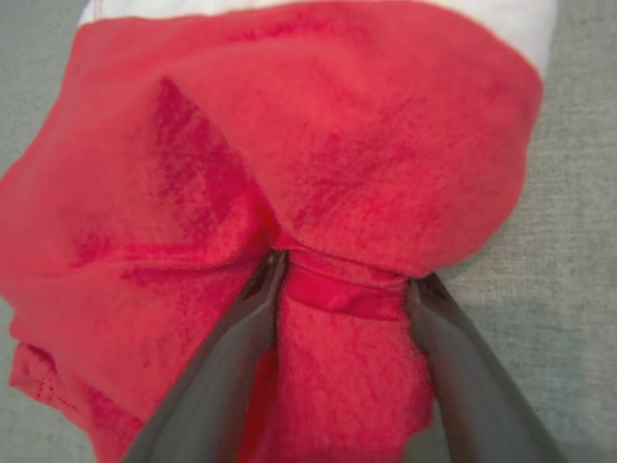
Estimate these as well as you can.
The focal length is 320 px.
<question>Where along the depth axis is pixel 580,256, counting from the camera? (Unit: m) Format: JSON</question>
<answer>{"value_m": 0.084}</answer>
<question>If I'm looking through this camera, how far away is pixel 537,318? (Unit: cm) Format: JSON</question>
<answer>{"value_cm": 8.4}</answer>
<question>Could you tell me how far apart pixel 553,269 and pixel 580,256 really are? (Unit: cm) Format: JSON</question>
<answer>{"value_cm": 0.8}</answer>
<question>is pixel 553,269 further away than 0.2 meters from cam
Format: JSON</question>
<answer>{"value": false}</answer>
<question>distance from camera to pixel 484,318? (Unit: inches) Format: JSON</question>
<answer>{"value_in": 3.5}</answer>
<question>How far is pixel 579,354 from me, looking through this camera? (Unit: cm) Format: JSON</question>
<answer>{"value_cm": 8.0}</answer>
